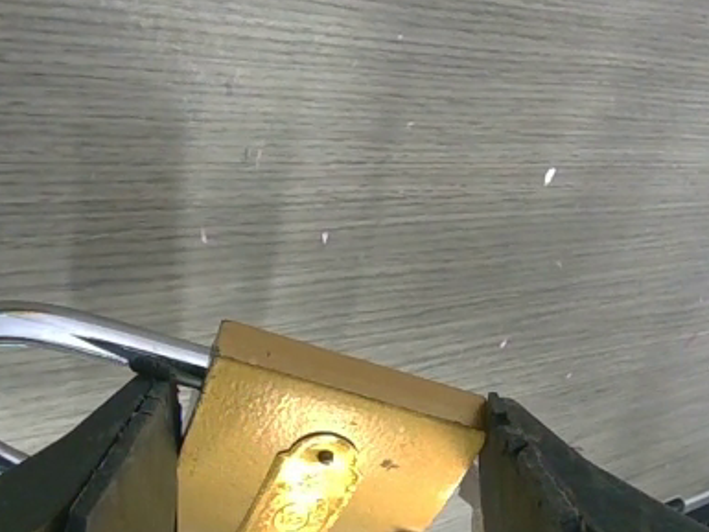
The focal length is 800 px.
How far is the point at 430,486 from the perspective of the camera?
146 mm

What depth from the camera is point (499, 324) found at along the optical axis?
10.68 inches

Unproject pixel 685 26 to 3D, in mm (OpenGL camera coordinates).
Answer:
(104, 75, -252)

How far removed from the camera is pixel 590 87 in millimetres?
241

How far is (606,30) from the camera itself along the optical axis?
0.23 m

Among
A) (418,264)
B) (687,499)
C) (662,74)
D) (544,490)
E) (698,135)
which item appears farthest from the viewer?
(687,499)

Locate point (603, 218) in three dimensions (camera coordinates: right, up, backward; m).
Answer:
(0.086, 0.016, -0.275)

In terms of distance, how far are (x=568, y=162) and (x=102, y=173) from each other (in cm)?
14.6

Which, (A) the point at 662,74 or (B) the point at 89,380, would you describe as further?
(A) the point at 662,74

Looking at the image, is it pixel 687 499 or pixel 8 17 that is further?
pixel 687 499

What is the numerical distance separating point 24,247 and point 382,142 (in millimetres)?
91

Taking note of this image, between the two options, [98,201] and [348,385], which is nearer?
[348,385]

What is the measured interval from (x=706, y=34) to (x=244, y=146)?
0.540 ft

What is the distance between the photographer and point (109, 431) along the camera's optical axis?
114mm

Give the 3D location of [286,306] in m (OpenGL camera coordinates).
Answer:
(-0.018, -0.011, -0.216)

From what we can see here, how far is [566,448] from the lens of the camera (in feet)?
0.36

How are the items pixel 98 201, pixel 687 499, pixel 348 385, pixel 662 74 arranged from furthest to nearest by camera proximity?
1. pixel 687 499
2. pixel 662 74
3. pixel 98 201
4. pixel 348 385

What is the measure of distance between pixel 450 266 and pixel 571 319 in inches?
2.93

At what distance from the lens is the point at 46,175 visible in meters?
0.16

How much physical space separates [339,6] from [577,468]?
0.12 meters

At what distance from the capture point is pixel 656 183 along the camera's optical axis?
0.28 meters

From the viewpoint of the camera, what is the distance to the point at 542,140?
241mm

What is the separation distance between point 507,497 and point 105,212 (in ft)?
0.35
